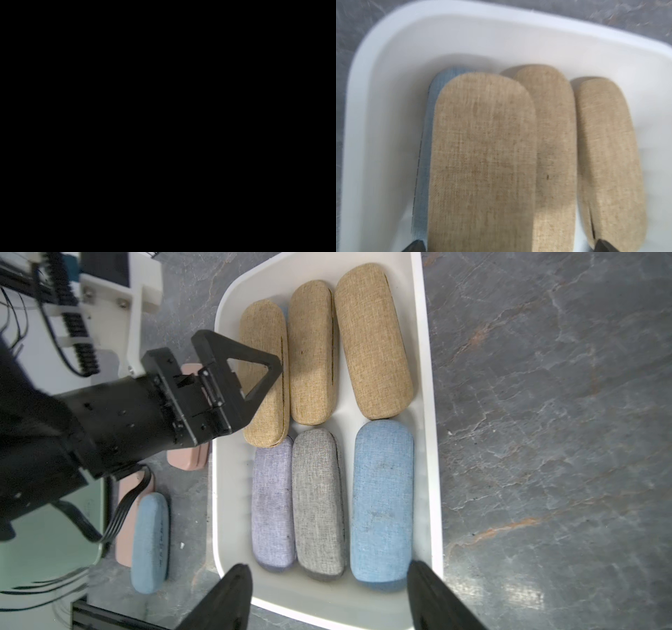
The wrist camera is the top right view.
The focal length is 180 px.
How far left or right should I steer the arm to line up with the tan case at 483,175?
Left: 0.6 inches.
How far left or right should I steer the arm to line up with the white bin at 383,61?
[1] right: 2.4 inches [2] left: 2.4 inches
2
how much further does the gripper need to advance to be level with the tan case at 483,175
0.7 inches.
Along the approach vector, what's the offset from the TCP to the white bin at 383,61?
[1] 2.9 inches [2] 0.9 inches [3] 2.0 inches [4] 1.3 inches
4
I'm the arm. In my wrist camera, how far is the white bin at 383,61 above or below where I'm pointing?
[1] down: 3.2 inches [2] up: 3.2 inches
2
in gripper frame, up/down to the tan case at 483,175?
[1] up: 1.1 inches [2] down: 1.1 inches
1
